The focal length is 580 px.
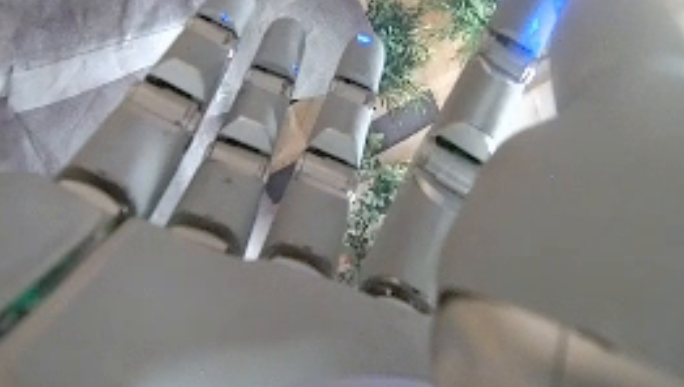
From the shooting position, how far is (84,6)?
1.754ft

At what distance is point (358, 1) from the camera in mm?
553

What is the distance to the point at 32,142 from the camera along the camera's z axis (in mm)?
544

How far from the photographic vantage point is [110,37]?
1.768ft

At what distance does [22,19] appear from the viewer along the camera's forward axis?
0.531 meters
